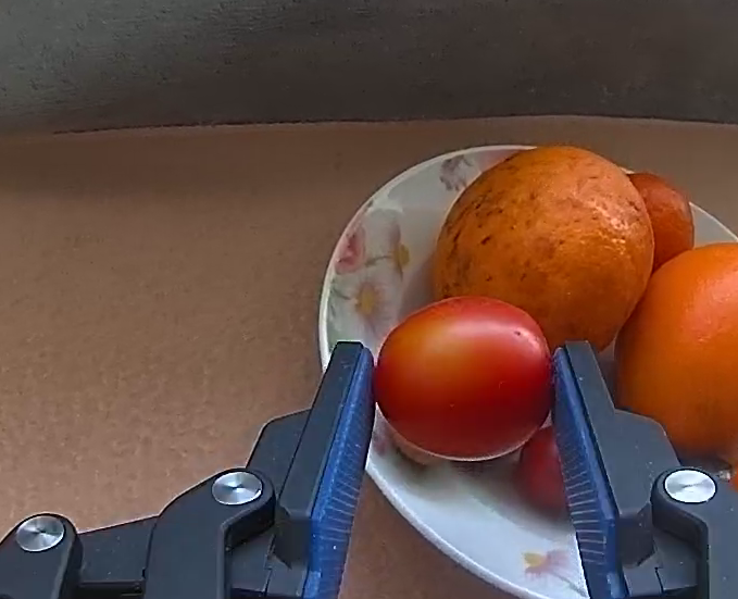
pixel x=713, y=63 or pixel x=500, y=384 nearer to camera
Reply in plain English.
=> Measured from the camera, the closer of pixel x=713, y=63 and pixel x=500, y=384 is pixel x=500, y=384.
pixel x=179, y=424 or pixel x=418, y=275 nearer to camera
Reply in plain English.
=> Measured from the camera, the closer of pixel x=179, y=424 and pixel x=418, y=275 is pixel x=179, y=424.
pixel x=144, y=73 or pixel x=196, y=161 nearer to camera
Reply in plain English.
=> Measured from the camera, the closer of pixel x=144, y=73 and pixel x=196, y=161 is pixel x=144, y=73.
What is the Euclidean distance between pixel x=227, y=236 and pixel x=196, y=161 in inches? Reply in plain English.
=> Taking depth into account, pixel x=227, y=236 and pixel x=196, y=161 are 1.4 inches apart.
Pixel x=227, y=236 is how far from the camera in inches? Reply in plain English.
=> The z-distance from the camera to pixel x=227, y=236 is 9.1 inches.
If you measured straight from pixel x=713, y=63 to pixel x=144, y=73 with a ruler, what would you get in inches? Reply in plain English.
=> In the real scene, pixel x=713, y=63 and pixel x=144, y=73 are separated by 10.2 inches, point to point.
Find the real distance, not the image one, between pixel x=500, y=384 and pixel x=179, y=424. Report lengths in inches. Reply in plain English.
=> The distance separating pixel x=500, y=384 and pixel x=179, y=424 is roughly 4.4 inches.
